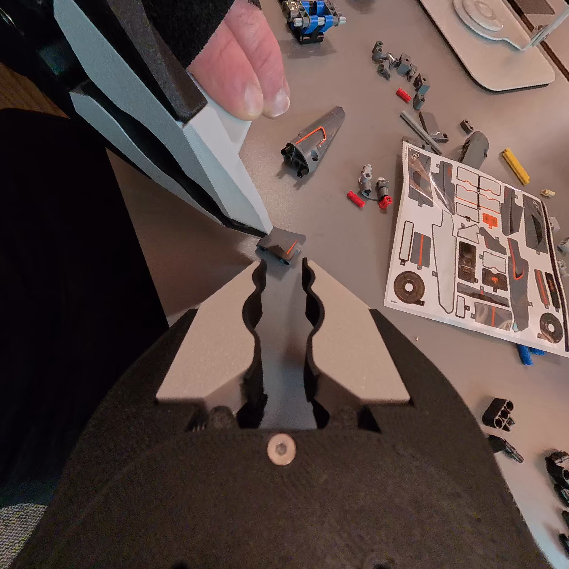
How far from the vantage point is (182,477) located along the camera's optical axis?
1.78 inches

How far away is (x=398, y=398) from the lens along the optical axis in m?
0.063

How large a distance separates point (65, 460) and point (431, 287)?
375 mm

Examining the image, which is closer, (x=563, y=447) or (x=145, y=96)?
(x=145, y=96)

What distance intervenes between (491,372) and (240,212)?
0.209 meters

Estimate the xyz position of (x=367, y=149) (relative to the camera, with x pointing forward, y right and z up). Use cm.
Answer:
(20.8, 7.2, 11.8)

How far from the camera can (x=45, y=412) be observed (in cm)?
21.5

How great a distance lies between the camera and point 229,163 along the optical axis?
0.101m

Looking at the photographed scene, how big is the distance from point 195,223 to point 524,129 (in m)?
0.383

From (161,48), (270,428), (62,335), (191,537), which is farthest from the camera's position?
(62,335)

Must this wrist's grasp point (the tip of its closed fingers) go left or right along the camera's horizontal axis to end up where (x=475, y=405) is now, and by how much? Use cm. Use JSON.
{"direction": "right", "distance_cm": 13.2}

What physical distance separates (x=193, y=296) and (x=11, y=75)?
77.8 centimetres

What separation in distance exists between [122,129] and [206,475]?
13.0 centimetres

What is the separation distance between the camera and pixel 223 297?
3.91 inches

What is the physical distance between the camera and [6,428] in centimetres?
19.3

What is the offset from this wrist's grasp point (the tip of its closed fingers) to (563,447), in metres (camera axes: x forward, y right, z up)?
(0.020, 0.201, -0.132)

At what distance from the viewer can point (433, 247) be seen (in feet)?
0.607

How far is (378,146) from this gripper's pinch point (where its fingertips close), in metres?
0.149

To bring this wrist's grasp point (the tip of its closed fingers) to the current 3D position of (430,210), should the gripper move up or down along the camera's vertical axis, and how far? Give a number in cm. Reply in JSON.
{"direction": "up", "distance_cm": 4.5}

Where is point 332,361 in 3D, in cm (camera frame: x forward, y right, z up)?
(7.3, 1.4, -2.4)

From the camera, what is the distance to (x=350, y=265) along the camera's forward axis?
172mm

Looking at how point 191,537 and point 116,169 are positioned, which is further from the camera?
point 116,169

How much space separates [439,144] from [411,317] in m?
0.181

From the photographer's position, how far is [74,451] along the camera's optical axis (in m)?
0.052

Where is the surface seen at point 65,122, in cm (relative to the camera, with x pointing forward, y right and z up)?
(28.8, -26.5, 19.6)

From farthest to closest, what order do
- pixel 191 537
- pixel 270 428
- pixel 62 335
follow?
pixel 62 335 → pixel 270 428 → pixel 191 537

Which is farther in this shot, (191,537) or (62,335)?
(62,335)
